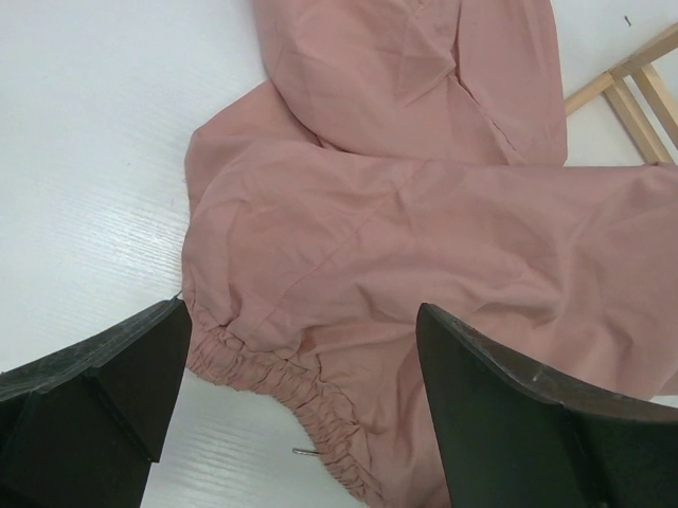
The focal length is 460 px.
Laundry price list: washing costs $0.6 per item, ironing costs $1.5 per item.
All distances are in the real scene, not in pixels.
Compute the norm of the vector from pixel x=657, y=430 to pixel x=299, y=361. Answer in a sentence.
The estimated distance from pixel x=299, y=361 to pixel x=657, y=430 is 27 cm.

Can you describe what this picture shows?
A crumpled dusty-pink garment with a gathered edge lies on a white surface between two dark gripper fingers, with part of a light wooden frame at the upper right.

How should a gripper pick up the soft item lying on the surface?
Pinch a fold of the fabric gently and lift it slowly so it doesn't snag or slip.

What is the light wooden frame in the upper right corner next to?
It is next to the pink fabric.

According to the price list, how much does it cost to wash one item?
Washing one item costs $0.6.

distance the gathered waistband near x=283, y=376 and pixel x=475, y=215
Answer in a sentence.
From the gathered waistband near x=283, y=376 to pixel x=475, y=215 it is 17 cm.

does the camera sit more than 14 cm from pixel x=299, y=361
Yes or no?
yes

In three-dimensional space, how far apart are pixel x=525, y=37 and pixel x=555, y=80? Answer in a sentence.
The estimated distance from pixel x=555, y=80 to pixel x=525, y=37 is 4 cm.

